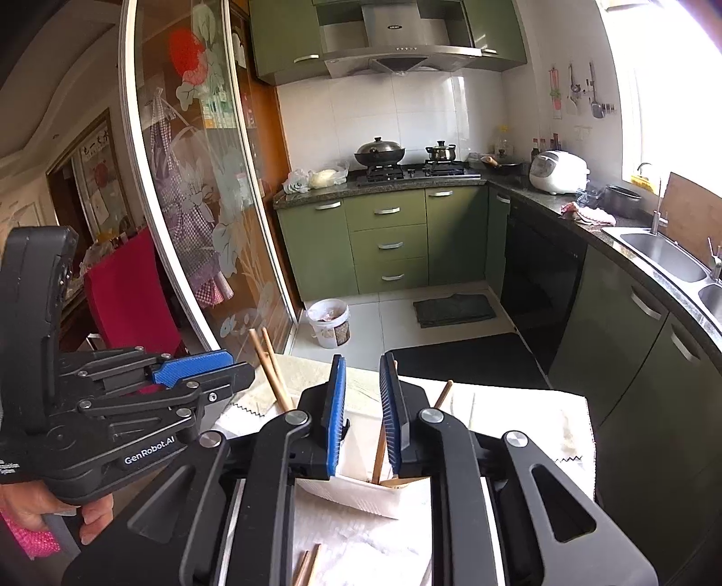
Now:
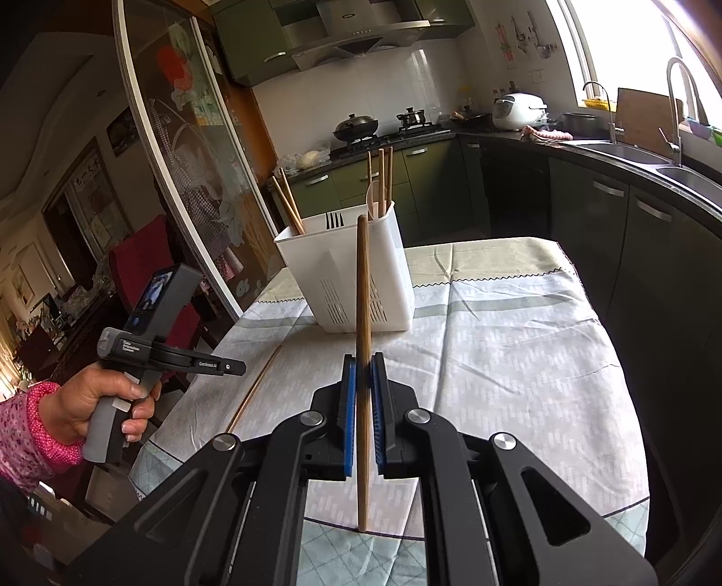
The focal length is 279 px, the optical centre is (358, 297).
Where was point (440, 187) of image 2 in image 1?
[458, 235]
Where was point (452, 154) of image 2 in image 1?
[477, 202]
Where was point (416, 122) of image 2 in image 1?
[445, 158]
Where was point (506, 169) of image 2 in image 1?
[535, 237]
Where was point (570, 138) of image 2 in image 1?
[613, 223]
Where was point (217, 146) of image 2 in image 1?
[223, 154]
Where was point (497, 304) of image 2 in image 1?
hidden
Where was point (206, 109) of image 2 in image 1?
[218, 108]
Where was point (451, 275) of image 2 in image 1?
hidden
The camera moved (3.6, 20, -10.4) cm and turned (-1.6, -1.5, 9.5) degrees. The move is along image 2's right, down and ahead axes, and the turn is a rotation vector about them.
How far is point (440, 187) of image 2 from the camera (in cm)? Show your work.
Match in image 1: (458, 235)
Lens distortion: too large to triangulate
Depth by eye ~ 168.3 cm
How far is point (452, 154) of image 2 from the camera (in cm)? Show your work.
Match in image 1: (477, 202)
Lens distortion: too large to triangulate
Depth by eye ~ 154.3 cm
